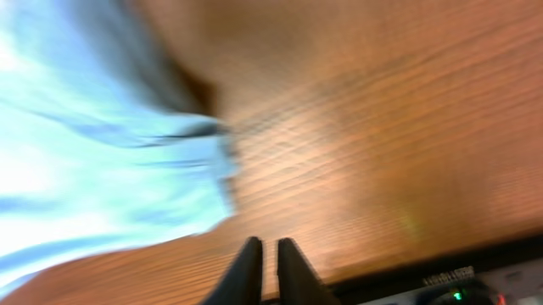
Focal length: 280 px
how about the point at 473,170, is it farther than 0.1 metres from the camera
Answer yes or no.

Yes.

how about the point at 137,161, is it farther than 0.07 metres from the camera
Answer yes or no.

Yes.

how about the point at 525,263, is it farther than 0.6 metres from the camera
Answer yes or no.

No.

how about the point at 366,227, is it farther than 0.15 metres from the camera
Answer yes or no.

Yes.

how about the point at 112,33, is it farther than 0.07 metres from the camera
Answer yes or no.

Yes.

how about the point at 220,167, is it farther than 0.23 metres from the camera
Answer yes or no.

No.

